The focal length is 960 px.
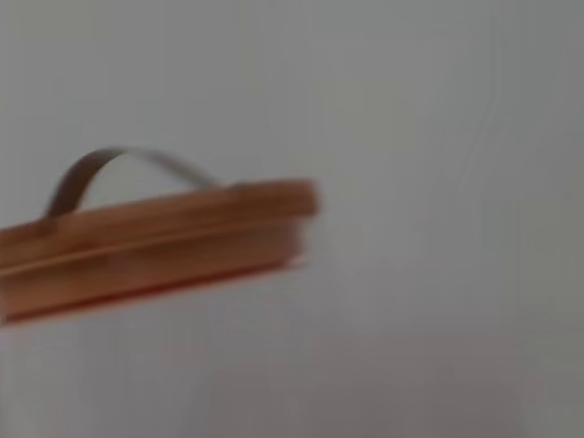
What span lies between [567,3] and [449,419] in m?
0.208

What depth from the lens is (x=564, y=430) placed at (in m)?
0.453

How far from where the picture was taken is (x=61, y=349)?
389 millimetres

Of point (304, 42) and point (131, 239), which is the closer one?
point (131, 239)

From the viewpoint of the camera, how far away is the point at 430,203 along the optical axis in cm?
47.4

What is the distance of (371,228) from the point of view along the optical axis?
1.586ft

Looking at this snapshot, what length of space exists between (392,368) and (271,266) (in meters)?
0.150

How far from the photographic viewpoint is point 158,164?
506mm

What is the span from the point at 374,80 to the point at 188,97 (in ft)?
0.336

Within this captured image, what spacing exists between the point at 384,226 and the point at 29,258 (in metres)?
0.202

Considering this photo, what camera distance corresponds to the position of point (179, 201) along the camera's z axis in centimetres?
33.3

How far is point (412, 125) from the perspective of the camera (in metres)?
0.476

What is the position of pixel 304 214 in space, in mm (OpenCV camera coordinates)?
(5, -2, 364)

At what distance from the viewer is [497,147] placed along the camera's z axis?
46.3cm

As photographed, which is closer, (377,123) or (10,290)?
(10,290)

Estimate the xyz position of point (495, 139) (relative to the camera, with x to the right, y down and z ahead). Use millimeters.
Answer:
(99, -39, 463)

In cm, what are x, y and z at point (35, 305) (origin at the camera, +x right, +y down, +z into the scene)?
(-8.9, 3.0, 34.0)

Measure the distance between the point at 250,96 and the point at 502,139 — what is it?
0.133 metres

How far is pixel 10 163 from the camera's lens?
1.797 feet

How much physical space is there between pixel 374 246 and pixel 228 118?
103mm

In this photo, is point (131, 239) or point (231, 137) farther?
point (231, 137)
